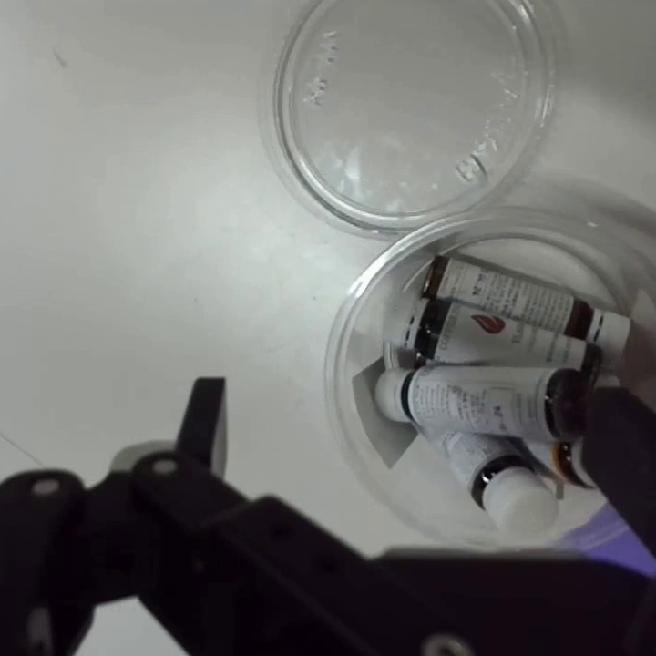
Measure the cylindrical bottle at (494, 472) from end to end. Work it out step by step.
Real size ≈ 4.5 cm
Edge pixels: (462, 432), (541, 532)
Size in pixels = √((541 - 462)² + (532 - 432)²) = 127 px
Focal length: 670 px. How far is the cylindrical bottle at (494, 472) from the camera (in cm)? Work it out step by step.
Distance from the camera = focal length · real size / size in pixels = 670 · 4.5 / 127 = 23.7 cm
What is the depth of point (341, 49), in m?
0.291
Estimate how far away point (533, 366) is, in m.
0.240
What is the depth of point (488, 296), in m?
0.263
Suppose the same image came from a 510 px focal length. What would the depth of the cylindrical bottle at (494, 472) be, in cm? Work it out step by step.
Distance from the camera = focal length · real size / size in pixels = 510 · 4.5 / 127 = 18.1 cm
